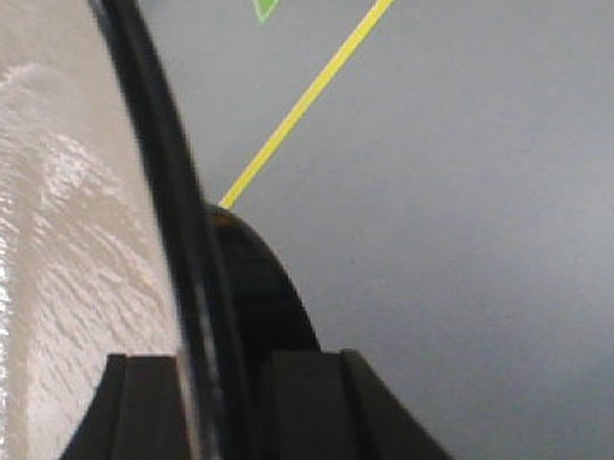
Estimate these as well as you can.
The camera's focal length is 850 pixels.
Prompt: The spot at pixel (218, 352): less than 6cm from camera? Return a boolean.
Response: False

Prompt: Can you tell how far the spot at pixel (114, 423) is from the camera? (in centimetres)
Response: About 9.7cm

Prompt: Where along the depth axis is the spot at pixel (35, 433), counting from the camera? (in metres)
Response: About 0.218m

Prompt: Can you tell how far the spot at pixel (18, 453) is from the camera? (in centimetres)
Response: About 22.3cm

